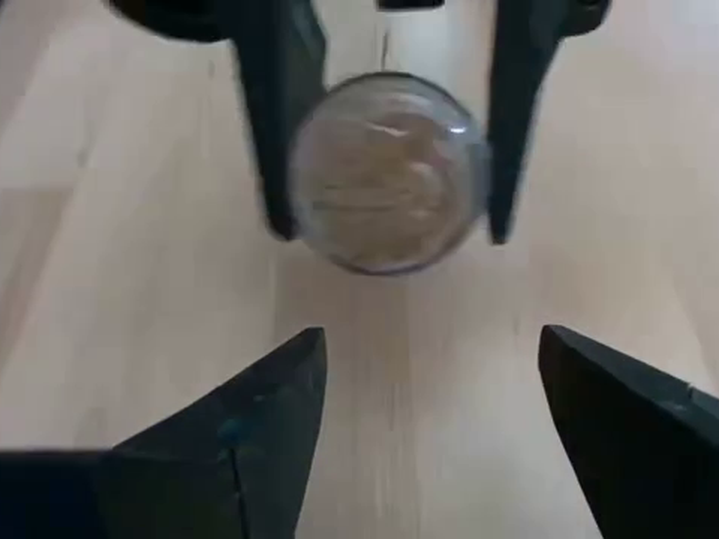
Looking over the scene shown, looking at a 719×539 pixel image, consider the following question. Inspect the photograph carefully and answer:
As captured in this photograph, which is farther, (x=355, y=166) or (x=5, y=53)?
(x=5, y=53)

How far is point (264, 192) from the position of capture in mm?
111

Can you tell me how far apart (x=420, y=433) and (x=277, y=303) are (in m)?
0.068

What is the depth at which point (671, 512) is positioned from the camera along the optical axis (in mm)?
63

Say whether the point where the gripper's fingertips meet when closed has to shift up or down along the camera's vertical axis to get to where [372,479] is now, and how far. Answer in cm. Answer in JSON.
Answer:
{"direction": "down", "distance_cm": 4.4}

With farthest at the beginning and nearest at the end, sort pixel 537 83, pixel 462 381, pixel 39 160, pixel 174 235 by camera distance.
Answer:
pixel 39 160, pixel 174 235, pixel 462 381, pixel 537 83

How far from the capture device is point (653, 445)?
0.066 m

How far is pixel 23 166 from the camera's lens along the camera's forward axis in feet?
0.750

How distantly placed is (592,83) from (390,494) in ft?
0.655

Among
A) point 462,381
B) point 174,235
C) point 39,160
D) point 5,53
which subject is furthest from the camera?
point 5,53

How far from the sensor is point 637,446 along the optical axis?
0.069m

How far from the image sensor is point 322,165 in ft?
0.334

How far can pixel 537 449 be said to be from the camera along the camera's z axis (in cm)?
14.2

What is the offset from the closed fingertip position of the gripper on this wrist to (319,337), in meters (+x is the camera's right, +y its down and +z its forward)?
(-0.024, -0.005, -0.010)

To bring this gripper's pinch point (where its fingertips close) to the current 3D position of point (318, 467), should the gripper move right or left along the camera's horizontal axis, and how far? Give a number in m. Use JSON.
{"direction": "left", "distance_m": 0.028}

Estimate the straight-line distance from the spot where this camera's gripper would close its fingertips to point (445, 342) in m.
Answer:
0.056

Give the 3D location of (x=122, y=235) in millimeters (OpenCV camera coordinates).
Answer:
(-96, -14, 201)

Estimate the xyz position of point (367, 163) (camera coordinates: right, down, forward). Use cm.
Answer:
(0.2, -2.2, 10.0)

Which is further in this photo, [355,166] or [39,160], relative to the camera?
[39,160]

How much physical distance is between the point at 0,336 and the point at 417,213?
0.168m

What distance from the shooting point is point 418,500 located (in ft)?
0.456

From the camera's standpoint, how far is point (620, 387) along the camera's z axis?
7.2 cm

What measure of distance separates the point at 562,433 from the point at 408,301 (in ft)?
0.279

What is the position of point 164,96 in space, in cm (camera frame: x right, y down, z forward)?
(-9.7, -8.6, 24.4)

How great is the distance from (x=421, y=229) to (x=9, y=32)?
315 mm

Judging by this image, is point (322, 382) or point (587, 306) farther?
point (587, 306)

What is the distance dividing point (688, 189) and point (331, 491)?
0.174 metres
